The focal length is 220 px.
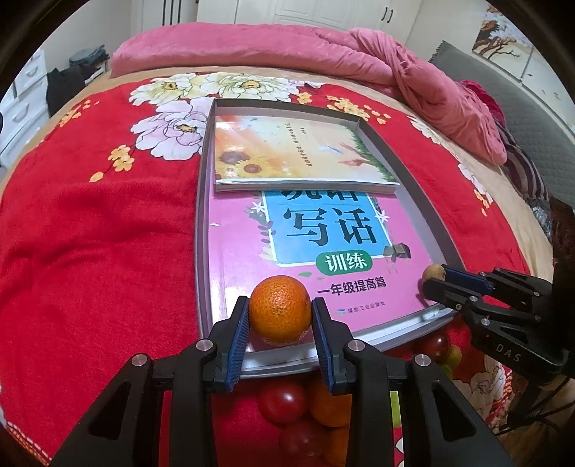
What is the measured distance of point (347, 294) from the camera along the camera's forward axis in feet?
0.515

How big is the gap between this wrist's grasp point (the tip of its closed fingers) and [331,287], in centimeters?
4.5

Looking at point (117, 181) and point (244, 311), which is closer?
point (244, 311)

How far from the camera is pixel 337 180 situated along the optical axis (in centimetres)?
20.5

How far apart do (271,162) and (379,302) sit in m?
0.159

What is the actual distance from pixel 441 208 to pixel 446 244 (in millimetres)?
99

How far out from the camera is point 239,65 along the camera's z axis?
0.450 metres

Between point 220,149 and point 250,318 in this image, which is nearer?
point 250,318

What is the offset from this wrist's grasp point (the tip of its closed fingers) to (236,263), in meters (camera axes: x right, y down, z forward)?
(-0.033, -0.023, 0.023)

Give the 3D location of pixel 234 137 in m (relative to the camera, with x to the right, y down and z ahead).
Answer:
(-0.054, -0.120, 0.221)

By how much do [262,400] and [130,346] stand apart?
89mm

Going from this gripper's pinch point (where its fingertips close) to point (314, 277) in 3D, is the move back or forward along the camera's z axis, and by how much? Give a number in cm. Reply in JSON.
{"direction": "forward", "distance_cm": 2.9}

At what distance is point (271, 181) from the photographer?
188 millimetres

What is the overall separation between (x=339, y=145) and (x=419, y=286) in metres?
0.194

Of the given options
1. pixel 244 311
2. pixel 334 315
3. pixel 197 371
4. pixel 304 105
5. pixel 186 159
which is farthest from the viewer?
pixel 304 105

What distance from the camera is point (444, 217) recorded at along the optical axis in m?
0.239

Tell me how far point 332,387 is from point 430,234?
208 millimetres

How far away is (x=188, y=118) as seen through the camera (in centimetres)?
24.0

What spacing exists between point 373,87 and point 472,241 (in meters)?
0.628

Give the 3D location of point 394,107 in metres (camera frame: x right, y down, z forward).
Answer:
(0.319, -0.399, 0.485)

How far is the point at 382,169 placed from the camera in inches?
9.55

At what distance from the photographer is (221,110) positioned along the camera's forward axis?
24.3cm

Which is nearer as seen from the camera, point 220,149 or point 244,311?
point 244,311

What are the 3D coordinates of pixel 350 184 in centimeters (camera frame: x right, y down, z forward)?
(6.8, -6.3, 21.0)

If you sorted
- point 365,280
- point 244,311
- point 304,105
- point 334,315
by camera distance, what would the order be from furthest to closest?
point 304,105, point 365,280, point 334,315, point 244,311

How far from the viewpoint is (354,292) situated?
0.521 ft

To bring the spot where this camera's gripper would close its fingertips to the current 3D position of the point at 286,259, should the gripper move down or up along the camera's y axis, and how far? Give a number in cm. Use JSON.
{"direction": "up", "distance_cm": 2.5}
